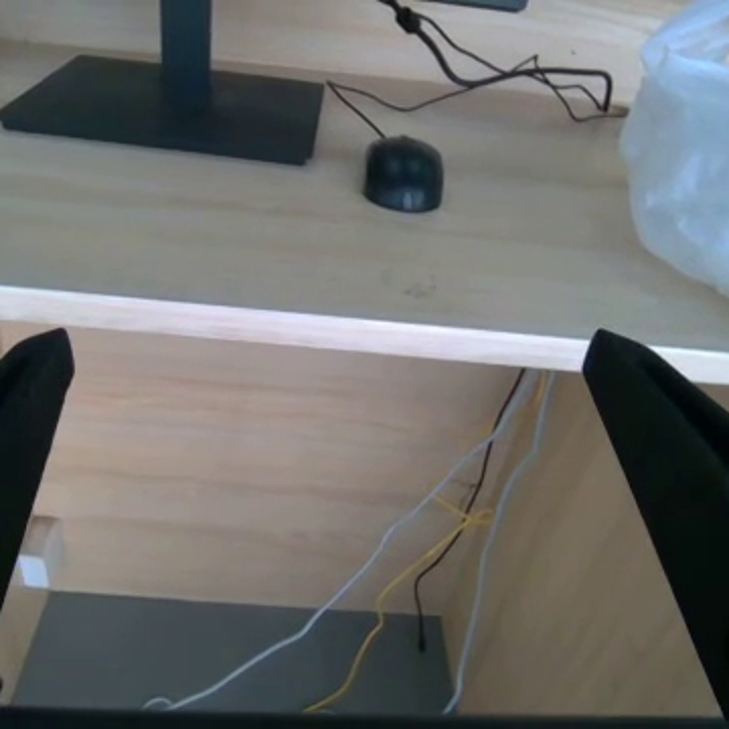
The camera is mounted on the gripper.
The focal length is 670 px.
The physical width of the black mouse located at <403, 163> comes out to 0.048 metres.
